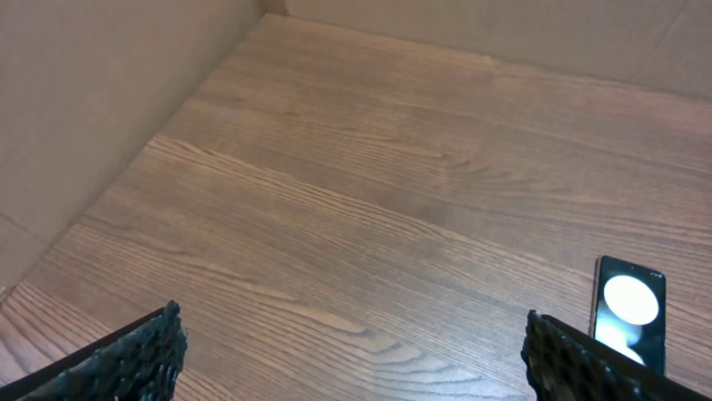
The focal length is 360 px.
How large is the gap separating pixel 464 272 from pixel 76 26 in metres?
0.600

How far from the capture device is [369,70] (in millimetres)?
670

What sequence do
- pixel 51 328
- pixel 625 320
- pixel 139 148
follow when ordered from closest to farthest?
pixel 625 320 < pixel 51 328 < pixel 139 148

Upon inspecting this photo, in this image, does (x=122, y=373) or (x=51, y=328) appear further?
(x=51, y=328)

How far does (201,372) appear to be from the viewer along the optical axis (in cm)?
41.6

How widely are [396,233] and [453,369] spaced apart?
178 millimetres

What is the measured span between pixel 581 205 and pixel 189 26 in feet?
2.309

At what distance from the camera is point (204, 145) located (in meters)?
0.602

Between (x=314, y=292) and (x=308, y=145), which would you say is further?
(x=308, y=145)

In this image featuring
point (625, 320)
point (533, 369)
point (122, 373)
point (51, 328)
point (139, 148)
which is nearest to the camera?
point (122, 373)

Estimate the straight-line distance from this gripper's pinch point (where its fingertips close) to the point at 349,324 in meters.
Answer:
0.355

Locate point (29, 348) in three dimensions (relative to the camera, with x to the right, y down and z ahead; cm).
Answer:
(-40.7, 18.2, 44.5)

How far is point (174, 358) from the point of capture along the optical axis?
92 millimetres

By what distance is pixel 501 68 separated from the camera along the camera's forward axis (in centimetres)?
64.7

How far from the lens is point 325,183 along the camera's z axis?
1.777ft

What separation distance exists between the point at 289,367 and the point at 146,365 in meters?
0.367

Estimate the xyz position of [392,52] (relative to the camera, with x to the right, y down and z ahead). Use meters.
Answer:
(0.067, -0.284, 0.693)

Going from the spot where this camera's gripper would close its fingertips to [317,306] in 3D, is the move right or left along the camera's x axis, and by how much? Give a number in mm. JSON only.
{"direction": "left", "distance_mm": 48}

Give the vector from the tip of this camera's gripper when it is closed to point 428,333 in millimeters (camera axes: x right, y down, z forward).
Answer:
(84, 120, 324)

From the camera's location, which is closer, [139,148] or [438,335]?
[438,335]

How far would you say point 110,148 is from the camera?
1.866ft

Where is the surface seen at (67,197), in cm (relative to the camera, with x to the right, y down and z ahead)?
(-42.6, -0.5, 52.6)

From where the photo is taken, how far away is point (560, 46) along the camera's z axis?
60.8 cm

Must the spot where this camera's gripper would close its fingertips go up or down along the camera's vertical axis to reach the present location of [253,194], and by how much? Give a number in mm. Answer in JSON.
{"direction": "up", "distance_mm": 44}

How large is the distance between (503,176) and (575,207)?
0.336ft

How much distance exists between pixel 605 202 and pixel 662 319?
0.158 metres

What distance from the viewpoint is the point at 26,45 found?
0.430 m
